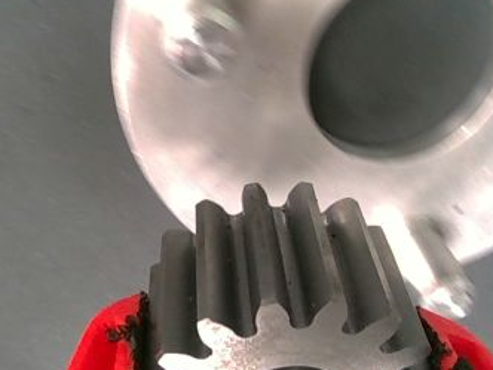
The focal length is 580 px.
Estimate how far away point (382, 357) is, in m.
0.077
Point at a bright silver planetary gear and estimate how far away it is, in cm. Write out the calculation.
Position in the image: (288, 327)
Edge pixels: (153, 322), (423, 333)
Size in pixels = sqrt((423 - 153)^2 + (333 - 322)^2) = 270 px
True size ≈ 3.7 cm
Depth = focal length * true size / size in pixels = 580 * 3.7 / 270 = 7.9 cm
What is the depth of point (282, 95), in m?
0.133
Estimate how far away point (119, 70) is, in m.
0.124
